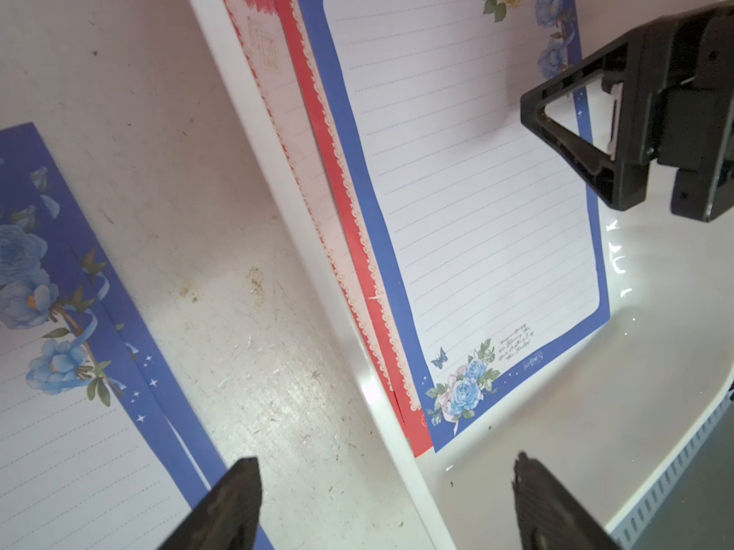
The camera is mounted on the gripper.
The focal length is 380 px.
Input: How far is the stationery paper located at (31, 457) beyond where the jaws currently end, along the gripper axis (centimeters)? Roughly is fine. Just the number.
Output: 4
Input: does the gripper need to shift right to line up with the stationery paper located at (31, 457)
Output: Nope
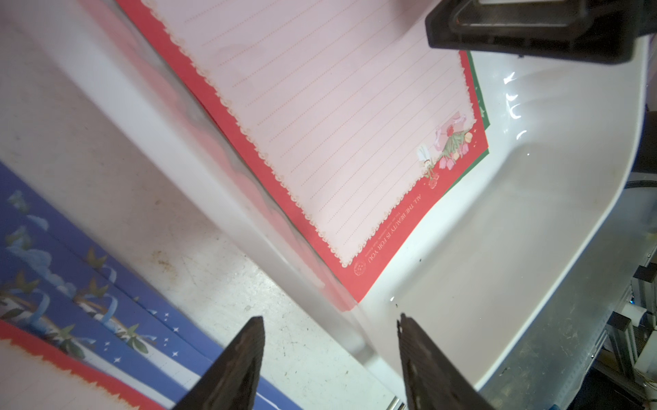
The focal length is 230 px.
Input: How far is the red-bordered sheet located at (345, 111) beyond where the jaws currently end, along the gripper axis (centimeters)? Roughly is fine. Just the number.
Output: 9
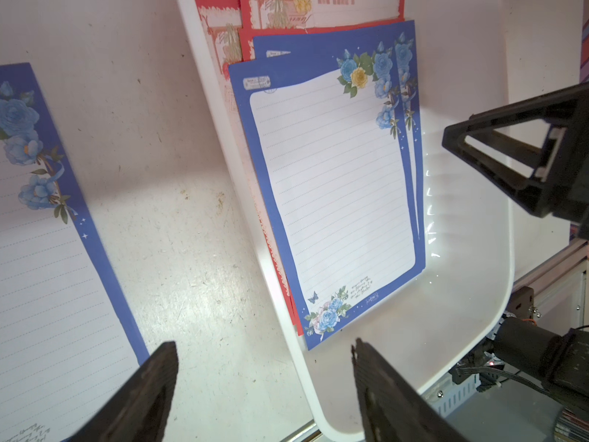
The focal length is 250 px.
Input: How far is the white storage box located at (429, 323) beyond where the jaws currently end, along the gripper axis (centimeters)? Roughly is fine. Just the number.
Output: 13
